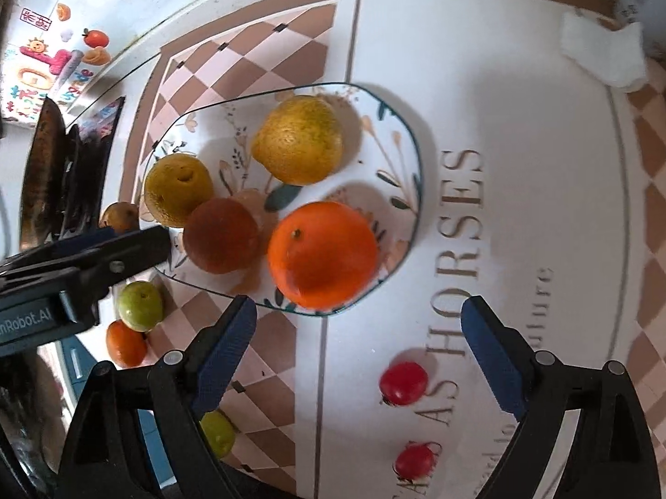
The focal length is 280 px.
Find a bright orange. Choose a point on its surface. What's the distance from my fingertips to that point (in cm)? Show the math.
Where the fingertips would meet: at (359, 299), depth ≈ 12.9 cm
Bright orange: at (323, 254), depth ≈ 14.0 cm
Ahead = object depth - fingertip depth = 14.0 - 12.9 = 1.1 cm
Right of the fingertips ≈ -1.8 cm
Down from the fingertips ≈ -2.0 cm
Total distance = √(ahead² + right² + down²) = √(1.1² + (-1.8)² + (-2.0)²) = 2.9 cm
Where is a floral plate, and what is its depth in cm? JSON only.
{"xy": [401, 148], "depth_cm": 16.8}
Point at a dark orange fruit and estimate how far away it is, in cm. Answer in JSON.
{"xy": [222, 235], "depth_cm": 16.4}
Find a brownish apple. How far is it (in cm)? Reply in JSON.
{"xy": [119, 216], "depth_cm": 22.2}
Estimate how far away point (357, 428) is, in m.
0.181
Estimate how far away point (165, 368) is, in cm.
6.3
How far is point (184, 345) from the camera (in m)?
0.237
